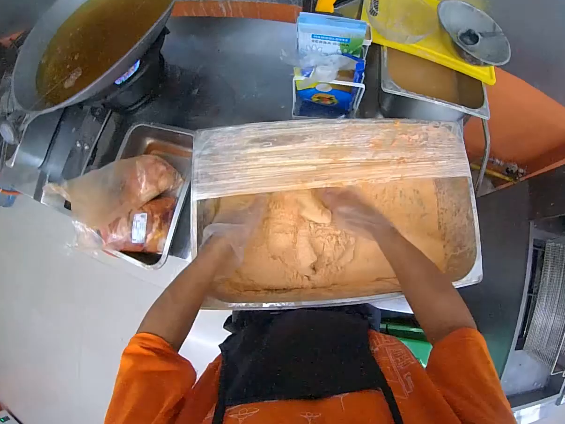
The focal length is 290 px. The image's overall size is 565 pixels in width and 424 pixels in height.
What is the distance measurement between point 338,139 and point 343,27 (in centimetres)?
20.2

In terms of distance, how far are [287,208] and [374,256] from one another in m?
0.225

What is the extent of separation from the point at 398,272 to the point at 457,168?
243 millimetres

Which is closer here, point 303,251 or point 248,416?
point 248,416

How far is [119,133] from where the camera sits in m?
0.711

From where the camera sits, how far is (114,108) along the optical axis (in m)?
0.661

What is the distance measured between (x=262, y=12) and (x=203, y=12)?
9.01 inches

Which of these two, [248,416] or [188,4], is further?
[188,4]

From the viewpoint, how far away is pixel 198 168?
1.619 feet

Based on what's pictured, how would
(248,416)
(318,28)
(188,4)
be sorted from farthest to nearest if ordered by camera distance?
(188,4), (318,28), (248,416)

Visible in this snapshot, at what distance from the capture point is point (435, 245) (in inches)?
22.42

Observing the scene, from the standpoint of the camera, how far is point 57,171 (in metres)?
0.704

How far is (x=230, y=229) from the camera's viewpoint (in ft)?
1.478

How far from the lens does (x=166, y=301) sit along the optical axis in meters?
0.356

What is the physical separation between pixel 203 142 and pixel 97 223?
306 mm

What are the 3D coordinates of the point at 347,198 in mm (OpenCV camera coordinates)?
(119, -24, 512)

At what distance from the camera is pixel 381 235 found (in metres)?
0.445

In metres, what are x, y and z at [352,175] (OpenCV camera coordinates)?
(0.119, -0.062, 0.481)

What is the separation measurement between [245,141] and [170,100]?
1.165 feet

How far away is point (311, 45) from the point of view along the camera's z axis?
1.487 ft

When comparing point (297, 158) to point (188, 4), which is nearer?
point (297, 158)

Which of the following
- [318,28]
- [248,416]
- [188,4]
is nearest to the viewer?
[248,416]

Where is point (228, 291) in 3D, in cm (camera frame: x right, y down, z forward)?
(-10.0, 14.8, 51.4)
